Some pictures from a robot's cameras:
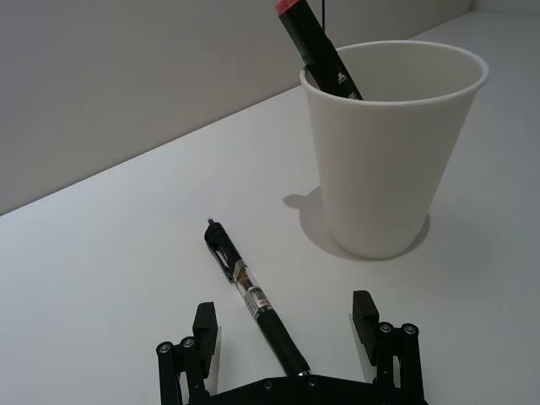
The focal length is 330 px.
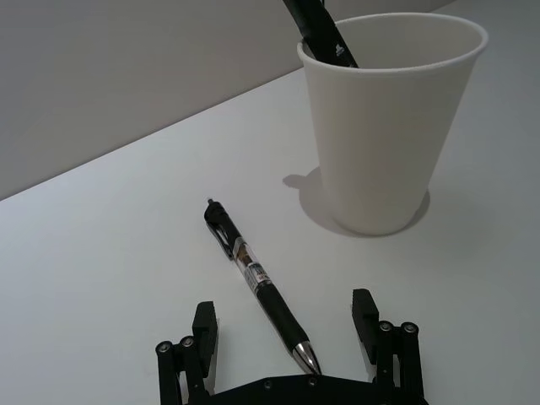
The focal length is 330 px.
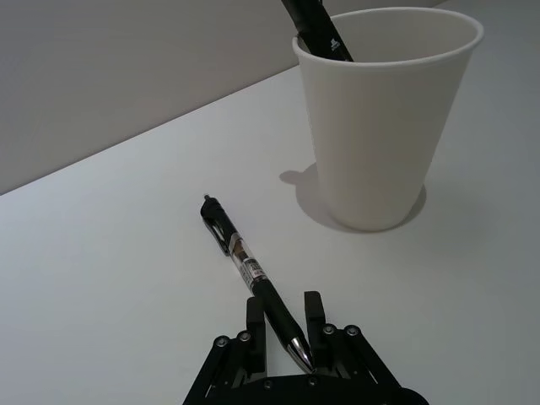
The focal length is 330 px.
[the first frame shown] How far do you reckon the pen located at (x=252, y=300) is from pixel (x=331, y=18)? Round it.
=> 39 cm
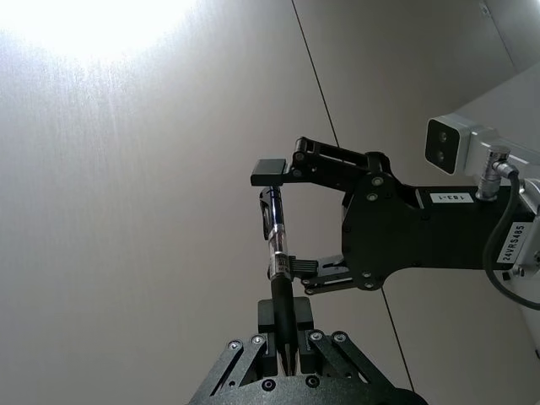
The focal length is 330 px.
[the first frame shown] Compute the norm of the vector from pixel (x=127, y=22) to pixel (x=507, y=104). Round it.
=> 42 cm
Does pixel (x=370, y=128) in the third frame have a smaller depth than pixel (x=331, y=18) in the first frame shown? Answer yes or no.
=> Yes
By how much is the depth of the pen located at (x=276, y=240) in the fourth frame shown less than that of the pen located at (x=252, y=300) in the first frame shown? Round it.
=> 4 cm
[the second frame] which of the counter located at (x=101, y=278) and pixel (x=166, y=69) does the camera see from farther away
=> Pixel (x=166, y=69)
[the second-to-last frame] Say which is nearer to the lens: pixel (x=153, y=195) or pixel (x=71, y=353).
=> Pixel (x=71, y=353)
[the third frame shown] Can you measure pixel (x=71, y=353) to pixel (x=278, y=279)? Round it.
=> 13 cm
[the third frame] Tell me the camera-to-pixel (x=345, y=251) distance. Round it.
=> 23 cm
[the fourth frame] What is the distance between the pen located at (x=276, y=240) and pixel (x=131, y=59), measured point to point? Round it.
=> 45 cm
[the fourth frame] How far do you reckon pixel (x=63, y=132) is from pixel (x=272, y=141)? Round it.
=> 31 cm
